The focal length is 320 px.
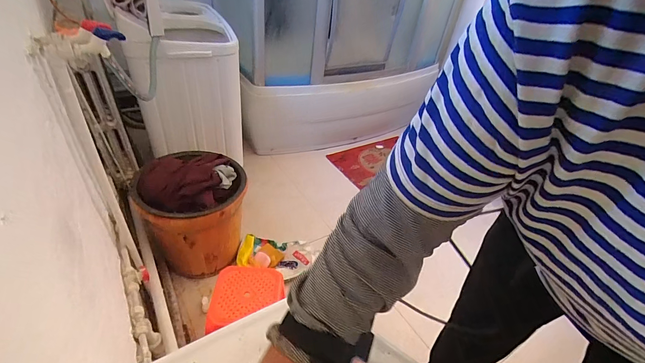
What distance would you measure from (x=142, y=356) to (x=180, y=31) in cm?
119.1

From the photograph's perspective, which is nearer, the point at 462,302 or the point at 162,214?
the point at 462,302

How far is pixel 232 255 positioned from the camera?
132.0 cm

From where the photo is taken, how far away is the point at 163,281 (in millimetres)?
1217

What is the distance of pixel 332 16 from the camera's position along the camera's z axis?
1656 mm

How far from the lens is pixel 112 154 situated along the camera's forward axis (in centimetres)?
121.2

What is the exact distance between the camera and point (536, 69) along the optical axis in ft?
0.631

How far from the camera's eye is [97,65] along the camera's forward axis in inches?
39.07

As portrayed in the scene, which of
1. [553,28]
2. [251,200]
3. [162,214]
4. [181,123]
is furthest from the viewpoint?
[251,200]

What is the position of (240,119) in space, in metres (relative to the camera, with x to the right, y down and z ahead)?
(-0.420, -0.316, 1.634)

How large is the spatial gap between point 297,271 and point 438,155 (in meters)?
1.174

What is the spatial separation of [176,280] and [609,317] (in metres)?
1.311

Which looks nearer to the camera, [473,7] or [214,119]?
[214,119]

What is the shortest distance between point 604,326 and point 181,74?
131.4cm

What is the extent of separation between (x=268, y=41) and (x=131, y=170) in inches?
35.91

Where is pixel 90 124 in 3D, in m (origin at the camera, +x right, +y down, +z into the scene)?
(-0.789, -0.194, 1.076)

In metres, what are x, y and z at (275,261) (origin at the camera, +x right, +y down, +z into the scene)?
(-0.200, 0.337, 1.349)

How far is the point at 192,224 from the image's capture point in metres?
1.056

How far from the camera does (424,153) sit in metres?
0.264

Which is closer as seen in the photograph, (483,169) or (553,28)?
(553,28)

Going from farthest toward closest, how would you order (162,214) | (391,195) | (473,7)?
1. (473,7)
2. (162,214)
3. (391,195)

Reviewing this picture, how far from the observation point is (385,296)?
33.7cm

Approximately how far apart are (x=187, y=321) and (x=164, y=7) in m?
1.271
